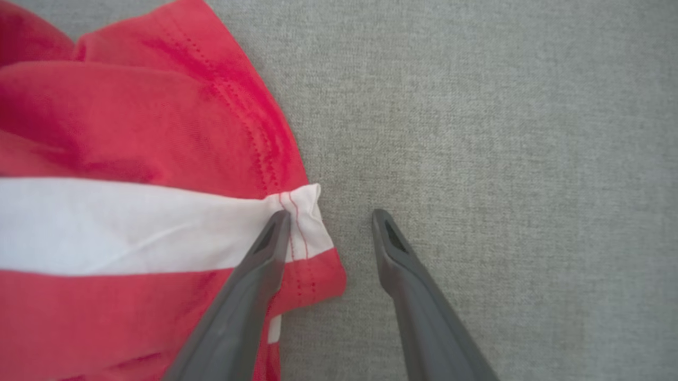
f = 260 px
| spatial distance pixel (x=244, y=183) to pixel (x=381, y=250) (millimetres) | 62 |
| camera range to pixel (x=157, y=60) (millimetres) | 106 |
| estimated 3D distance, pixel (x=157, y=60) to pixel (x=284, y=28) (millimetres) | 57 |
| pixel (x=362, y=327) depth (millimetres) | 103 |
